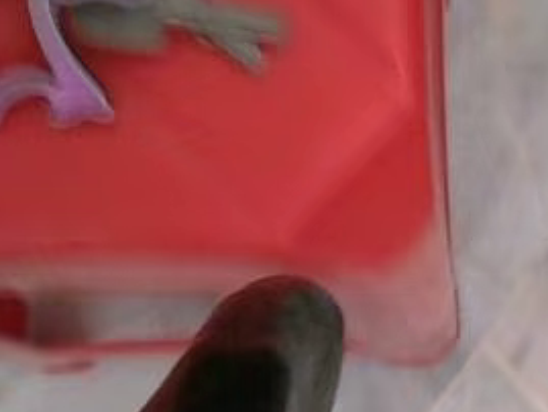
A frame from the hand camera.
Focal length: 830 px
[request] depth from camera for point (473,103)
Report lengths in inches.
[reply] 24.9 in
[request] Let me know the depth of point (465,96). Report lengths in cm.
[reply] 63.5 cm
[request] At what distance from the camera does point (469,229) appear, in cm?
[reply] 61.8 cm
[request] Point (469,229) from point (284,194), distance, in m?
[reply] 0.439 m
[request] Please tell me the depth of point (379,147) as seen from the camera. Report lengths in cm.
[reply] 20.7 cm
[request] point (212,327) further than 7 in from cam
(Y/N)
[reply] N
